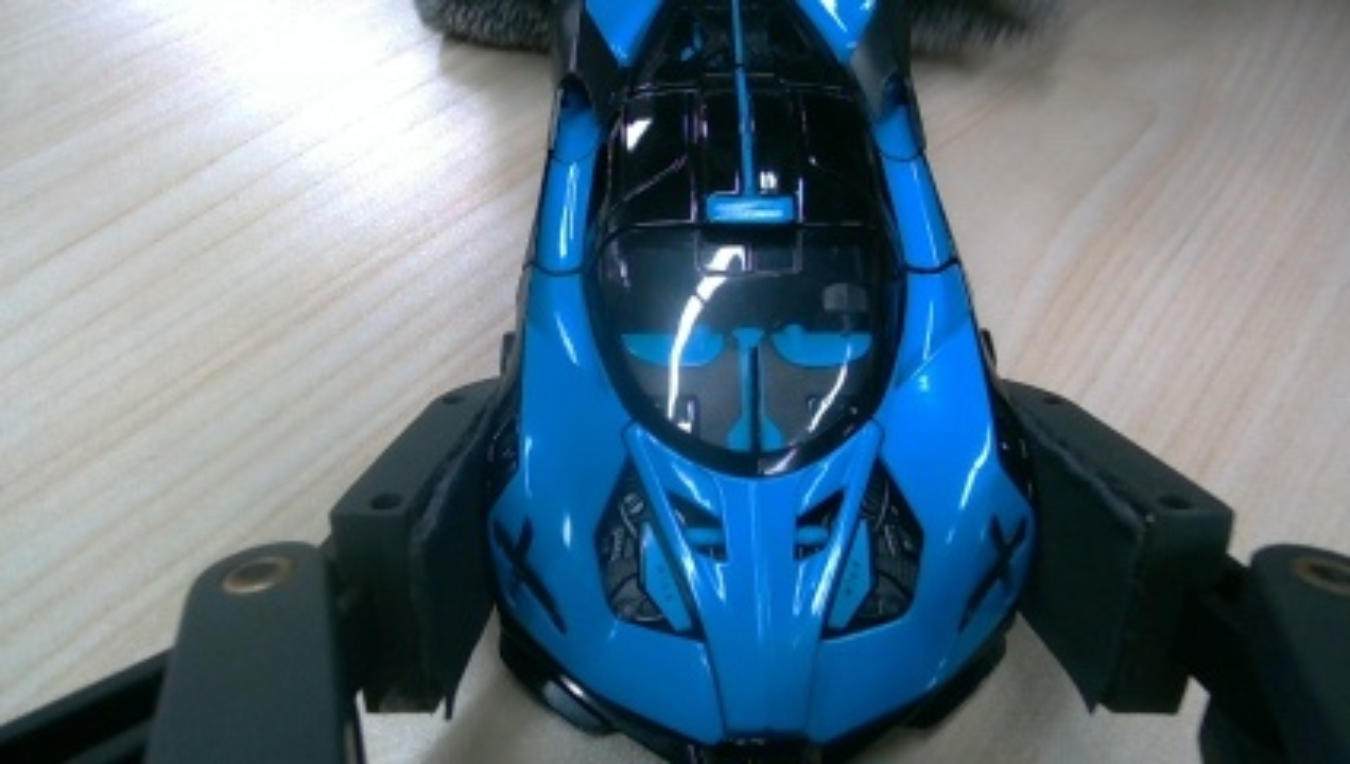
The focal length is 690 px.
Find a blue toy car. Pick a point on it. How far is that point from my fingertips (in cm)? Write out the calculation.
Where the fingertips would meet: at (738, 421), depth ≈ 11.2 cm
Blue toy car: at (762, 520), depth ≈ 7.2 cm
Forward = object depth - fingertip depth = 7.2 - 11.2 = -4.0 cm
Right of the fingertips ≈ -0.1 cm
Down from the fingertips ≈ 0.8 cm
Total distance = sqrt(forward^2 + right^2 + down^2) = sqrt((-4.0)^2 + (-0.1)^2 + 0.8^2) = 4.1 cm
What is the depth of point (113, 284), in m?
0.128
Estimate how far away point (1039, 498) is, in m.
0.077
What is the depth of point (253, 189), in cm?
14.0
